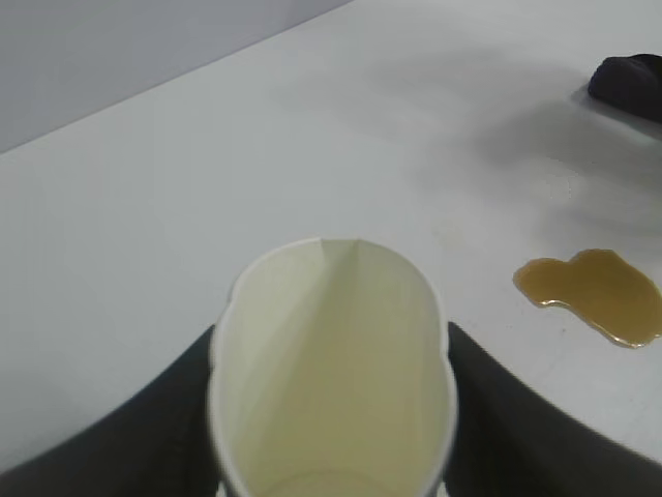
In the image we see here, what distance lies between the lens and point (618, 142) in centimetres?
36.8

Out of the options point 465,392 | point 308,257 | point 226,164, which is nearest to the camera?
point 465,392

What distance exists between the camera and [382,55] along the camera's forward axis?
411 mm

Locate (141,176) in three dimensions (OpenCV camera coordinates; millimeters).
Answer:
(-115, -34, 314)

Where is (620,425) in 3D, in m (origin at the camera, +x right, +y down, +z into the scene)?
(0.130, 0.088, 0.249)

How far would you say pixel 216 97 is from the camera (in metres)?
0.362

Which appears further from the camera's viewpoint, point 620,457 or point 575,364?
point 575,364

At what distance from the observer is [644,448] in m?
0.242

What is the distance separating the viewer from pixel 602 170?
13.78 inches

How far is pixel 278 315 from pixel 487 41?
1.223 ft

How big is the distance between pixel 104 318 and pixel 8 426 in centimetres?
5.8

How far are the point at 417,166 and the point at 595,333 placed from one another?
0.140 meters

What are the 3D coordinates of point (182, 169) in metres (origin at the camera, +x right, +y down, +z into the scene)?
(-0.092, -0.039, 0.320)

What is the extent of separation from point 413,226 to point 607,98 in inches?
7.71

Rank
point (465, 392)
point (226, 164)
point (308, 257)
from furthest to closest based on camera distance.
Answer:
point (226, 164), point (308, 257), point (465, 392)

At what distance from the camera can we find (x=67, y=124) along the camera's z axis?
33.3 centimetres

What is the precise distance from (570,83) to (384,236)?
216 millimetres

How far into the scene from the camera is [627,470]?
65 millimetres

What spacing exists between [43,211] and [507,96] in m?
0.313

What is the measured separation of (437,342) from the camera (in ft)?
0.361

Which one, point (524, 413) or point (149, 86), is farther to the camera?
point (149, 86)

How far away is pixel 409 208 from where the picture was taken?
0.317 meters

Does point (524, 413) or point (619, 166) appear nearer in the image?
point (524, 413)
